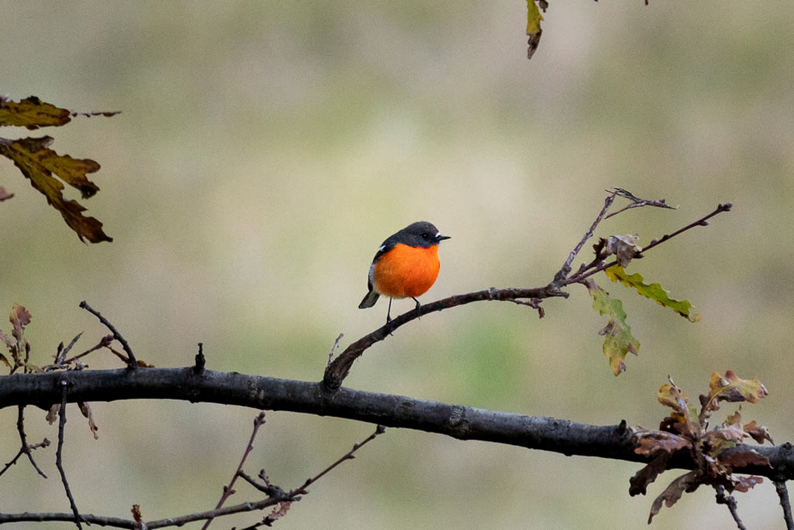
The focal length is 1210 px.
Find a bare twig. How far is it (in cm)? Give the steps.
Position in the image: (648, 247)
Opposite edges: (560, 285), (732, 206)
Size in pixels = sqrt((732 - 560)^2 + (285 - 206)^2) = 189 px
True size: about 14.9 cm
Distance from the camera = focal length * true size / size in pixels = 1210 * 14.9 / 189 = 95.4 cm
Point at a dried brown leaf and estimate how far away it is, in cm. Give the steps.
Position in the image: (732, 390)
Opposite edges: (701, 396), (765, 387)
Size in pixels = sqrt((765 - 701)^2 + (396 - 387)^2) = 65 px
True size: about 5.7 cm
Distance from the camera = focal length * true size / size in pixels = 1210 * 5.7 / 65 = 106.1 cm
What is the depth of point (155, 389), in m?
1.098
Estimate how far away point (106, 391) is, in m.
1.096
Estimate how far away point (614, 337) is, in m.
1.023
